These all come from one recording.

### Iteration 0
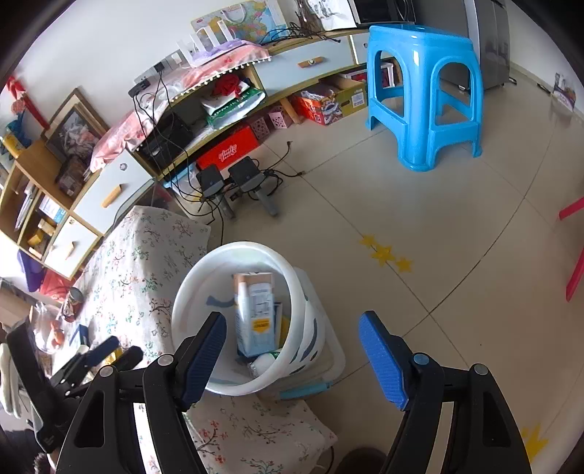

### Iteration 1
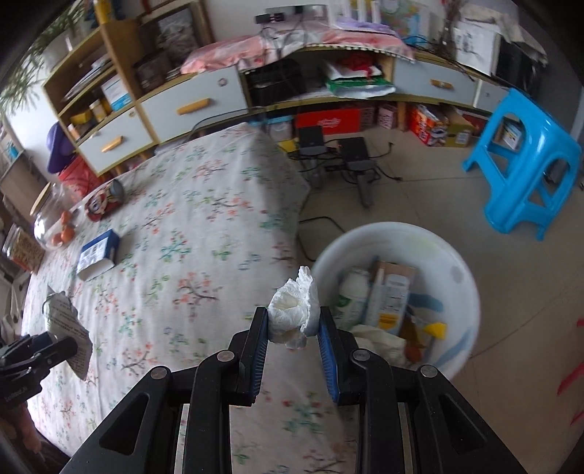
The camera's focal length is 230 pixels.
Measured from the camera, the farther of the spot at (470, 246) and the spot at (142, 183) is the spot at (470, 246).
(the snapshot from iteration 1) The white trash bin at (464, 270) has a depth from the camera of 0.192 metres.
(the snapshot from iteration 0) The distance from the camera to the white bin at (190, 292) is 0.294 metres.
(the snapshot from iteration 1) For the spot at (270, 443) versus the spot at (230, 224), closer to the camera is the spot at (270, 443).
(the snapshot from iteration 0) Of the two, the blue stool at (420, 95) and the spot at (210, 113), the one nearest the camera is the blue stool at (420, 95).
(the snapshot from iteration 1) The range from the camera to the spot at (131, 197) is 0.324 metres.
